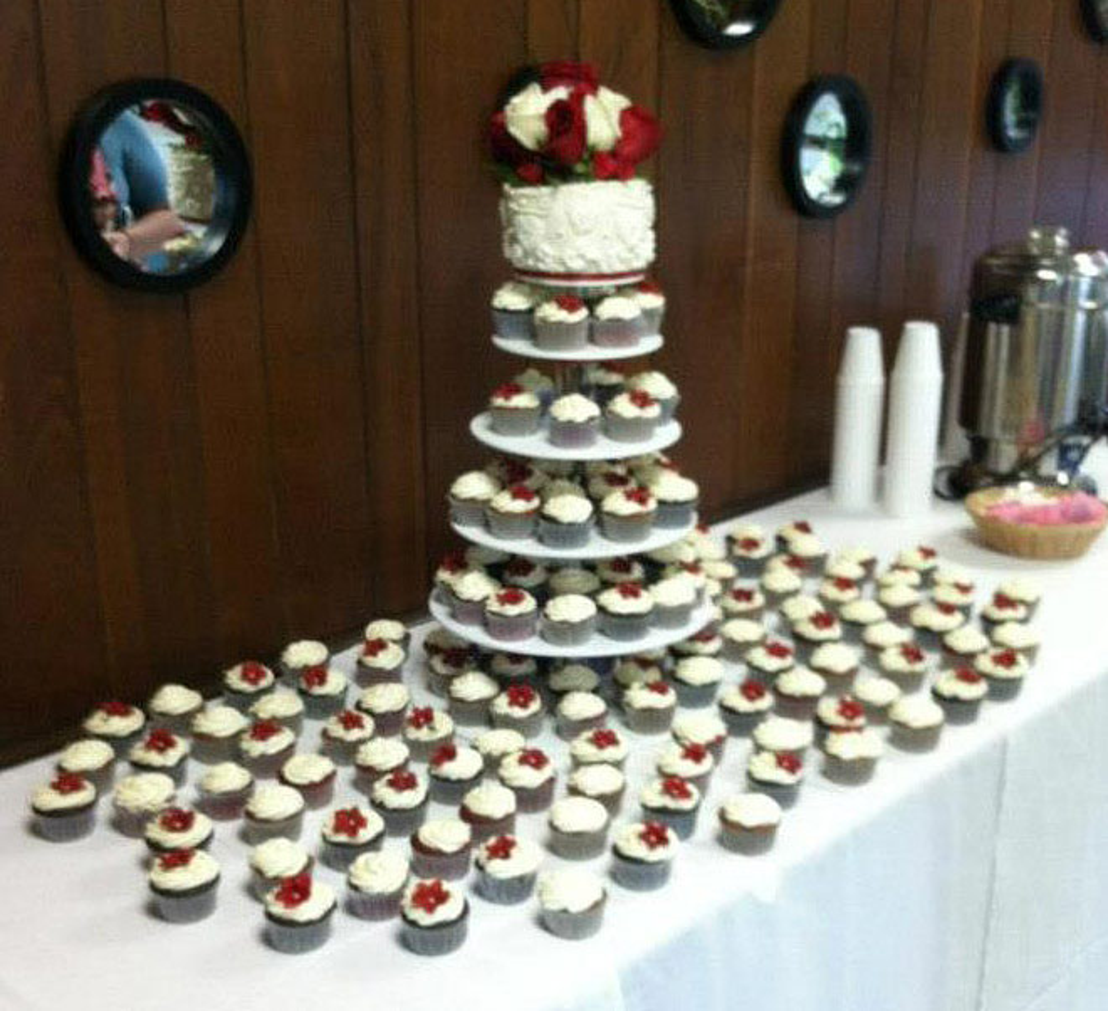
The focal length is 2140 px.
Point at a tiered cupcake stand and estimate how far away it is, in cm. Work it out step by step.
Position in the image: (596, 541)
Edges: (569, 659), (573, 289)
Size in the image = sqrt((573 - 569)^2 + (659 - 289)^2) = 370 px
Real size ≈ 44.0 cm
Distance from the camera = focal length * real size / size in the image = 2140 * 44.0 / 370 = 254.5 cm
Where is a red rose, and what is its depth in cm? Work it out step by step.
Position in the image: (566, 130)
Edges: (563, 165), (574, 91)
Size in the image = sqrt((574 - 563)^2 + (165 - 91)^2) = 75 px
Real size ≈ 8.6 cm
Distance from the camera = focal length * real size / size in the image = 2140 * 8.6 / 75 = 245.4 cm
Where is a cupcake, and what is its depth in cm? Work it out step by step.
Position in the image: (299, 914)
Edges: (284, 953), (313, 880)
Size in the image = sqrt((313 - 284)^2 + (953 - 880)^2) = 79 px
Real size ≈ 7.9 cm
Distance from the camera = focal length * real size / size in the image = 2140 * 7.9 / 79 = 214.0 cm
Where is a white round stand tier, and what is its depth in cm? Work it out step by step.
Position in the image: (580, 650)
Edges: (432, 613), (694, 633)
Size in the image = sqrt((694 - 432)^2 + (633 - 613)^2) = 263 px
Real size ≈ 31.4 cm
Distance from the camera = focal length * real size / size in the image = 2140 * 31.4 / 263 = 255.5 cm
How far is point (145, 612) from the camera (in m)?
2.631
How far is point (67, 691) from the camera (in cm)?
257.3
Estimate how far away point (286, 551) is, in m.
2.762
